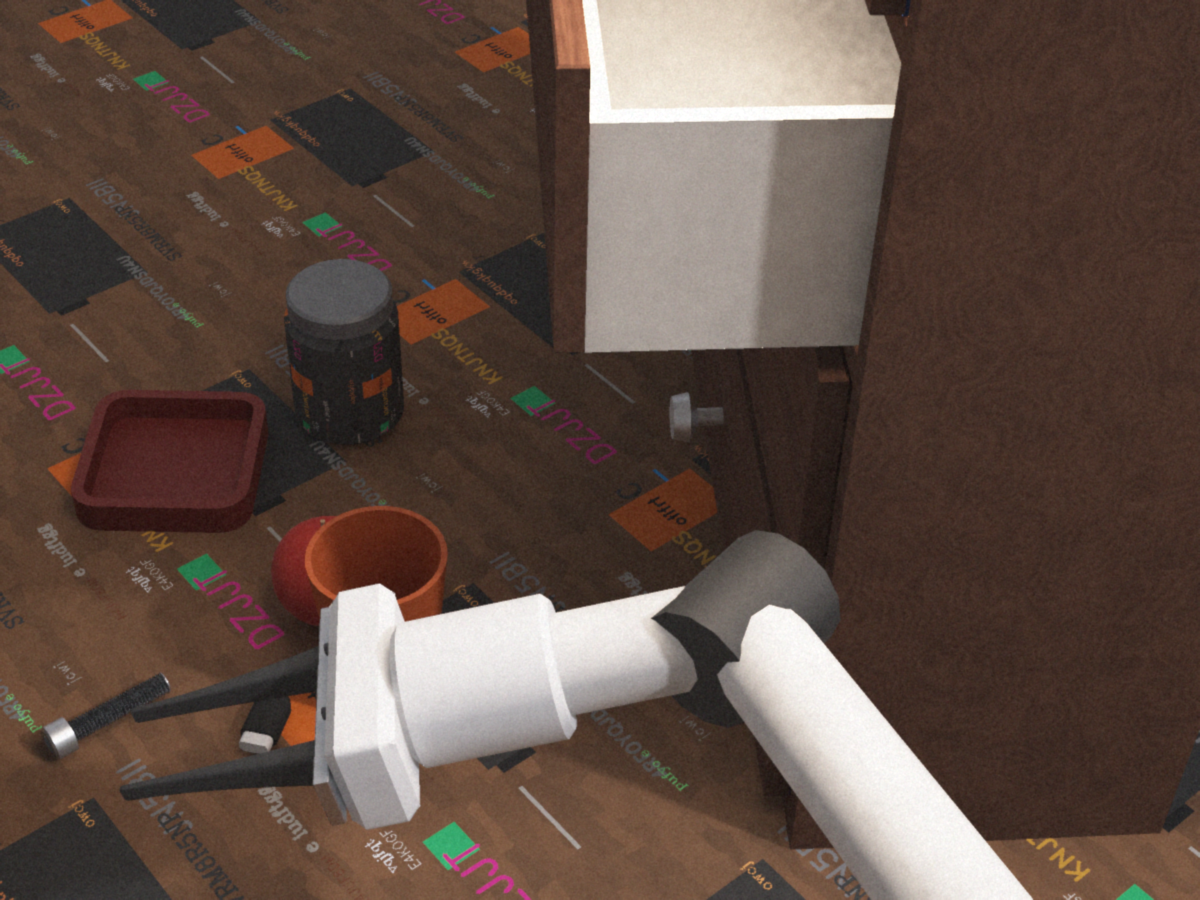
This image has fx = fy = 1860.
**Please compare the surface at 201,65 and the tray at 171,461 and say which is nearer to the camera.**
the tray at 171,461

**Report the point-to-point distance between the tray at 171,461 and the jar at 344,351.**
13.1cm

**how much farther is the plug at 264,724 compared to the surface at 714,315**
23.7cm

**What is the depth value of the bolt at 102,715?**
95.0cm

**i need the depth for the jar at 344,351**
106.5cm

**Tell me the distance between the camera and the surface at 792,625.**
67.5cm

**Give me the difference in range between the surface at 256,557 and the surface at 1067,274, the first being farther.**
37.1cm

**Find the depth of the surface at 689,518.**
108.2cm

